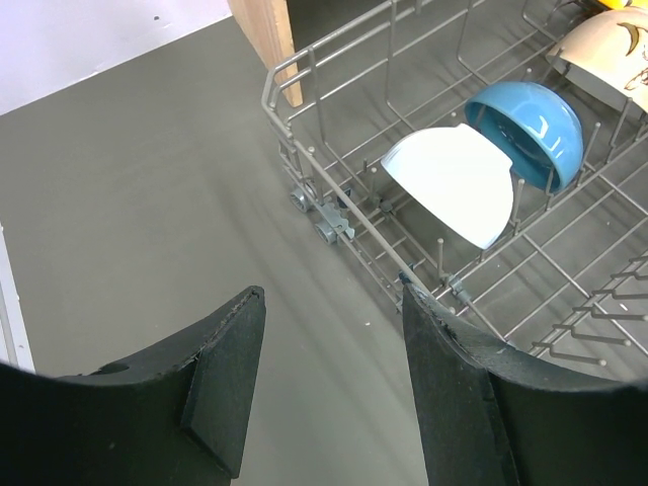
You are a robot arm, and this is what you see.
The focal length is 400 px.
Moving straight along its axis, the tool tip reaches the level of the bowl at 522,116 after 19.8 centimetres.
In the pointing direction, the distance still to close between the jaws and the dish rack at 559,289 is 13.8 centimetres.
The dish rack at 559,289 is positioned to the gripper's right.
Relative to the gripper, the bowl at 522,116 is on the right.
